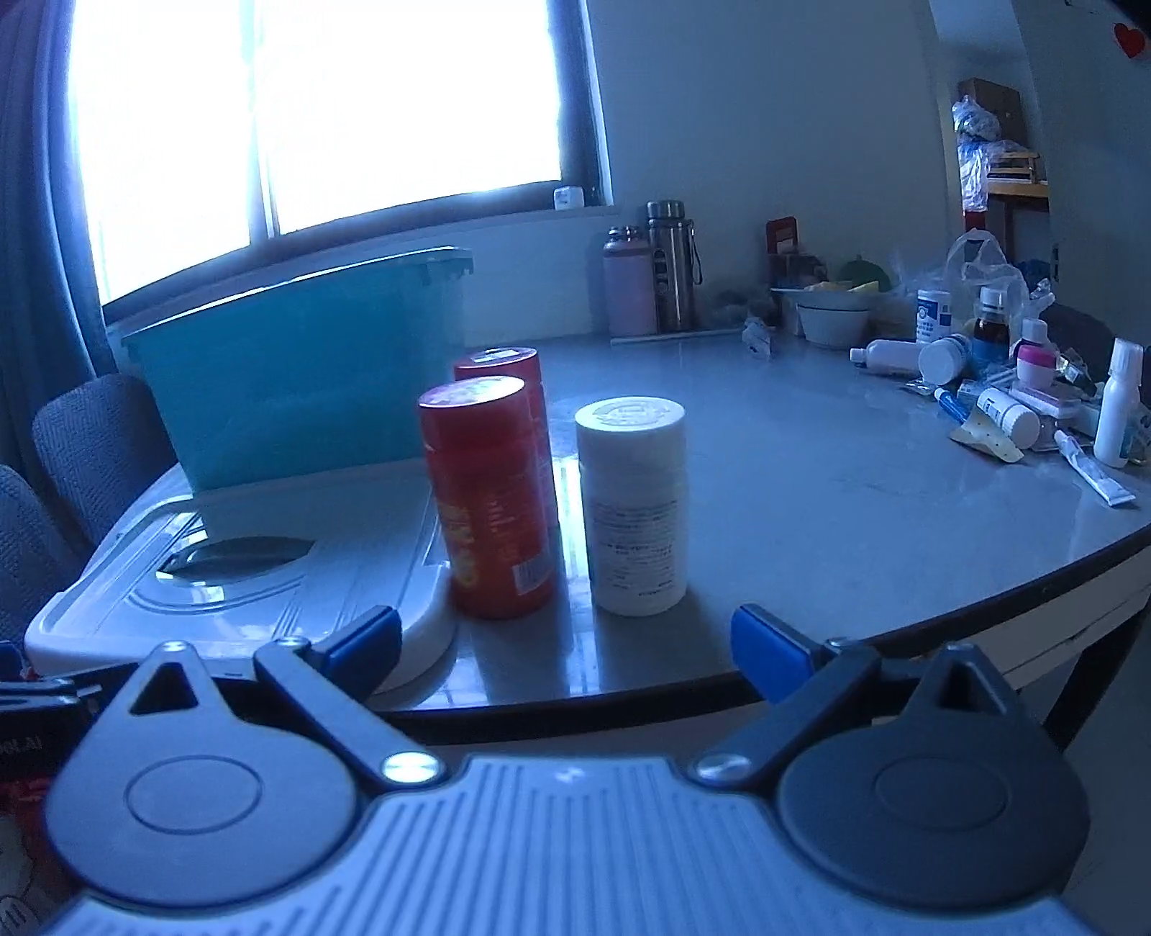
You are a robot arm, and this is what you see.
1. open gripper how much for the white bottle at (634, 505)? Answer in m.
0.045 meters
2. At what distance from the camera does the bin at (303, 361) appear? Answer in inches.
14.6 inches
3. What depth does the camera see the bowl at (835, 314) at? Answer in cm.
67.1 centimeters
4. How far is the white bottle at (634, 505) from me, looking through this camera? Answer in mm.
221 millimeters
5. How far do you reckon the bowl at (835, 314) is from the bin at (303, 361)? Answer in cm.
67.5 centimeters
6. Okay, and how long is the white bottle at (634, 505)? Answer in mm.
101 millimeters
